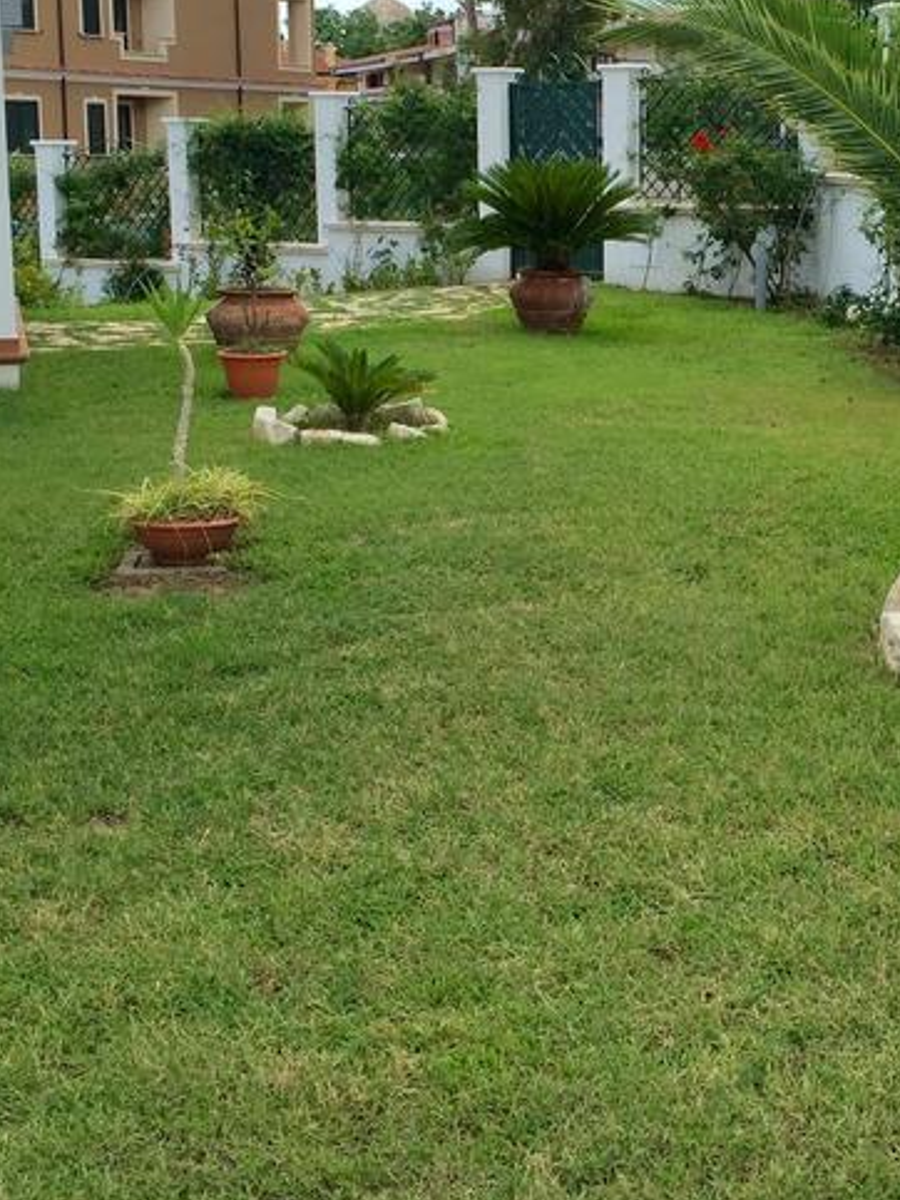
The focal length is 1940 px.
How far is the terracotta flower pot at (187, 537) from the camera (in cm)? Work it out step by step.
Edge pixels: (132, 531), (243, 522)
True span ~ 40.0 cm
Span in the image = sqrt((243 - 132)**2 + (531 - 522)**2) = 111 px
Depth = focal length * true span / span in the image = 1940 * 40.0 / 111 = 699.1 cm
